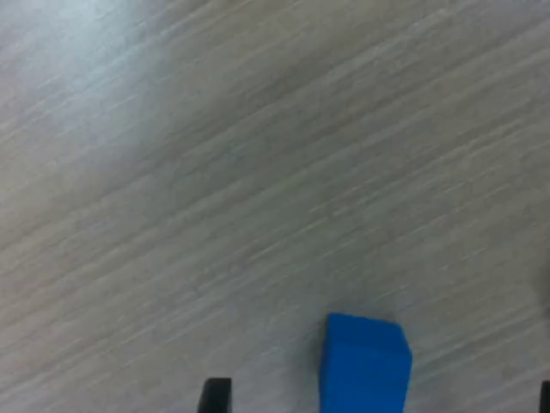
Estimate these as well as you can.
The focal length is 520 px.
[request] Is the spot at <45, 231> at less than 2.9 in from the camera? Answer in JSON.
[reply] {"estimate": false}
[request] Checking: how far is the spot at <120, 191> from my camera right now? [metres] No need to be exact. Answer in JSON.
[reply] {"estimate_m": 0.18}
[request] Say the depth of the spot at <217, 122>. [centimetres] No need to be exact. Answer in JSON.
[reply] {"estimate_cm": 17}
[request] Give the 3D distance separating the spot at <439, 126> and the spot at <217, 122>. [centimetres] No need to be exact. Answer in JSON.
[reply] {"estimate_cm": 7}
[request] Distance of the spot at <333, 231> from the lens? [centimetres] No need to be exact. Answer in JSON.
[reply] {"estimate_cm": 18}
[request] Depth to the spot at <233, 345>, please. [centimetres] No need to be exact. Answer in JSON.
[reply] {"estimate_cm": 19}
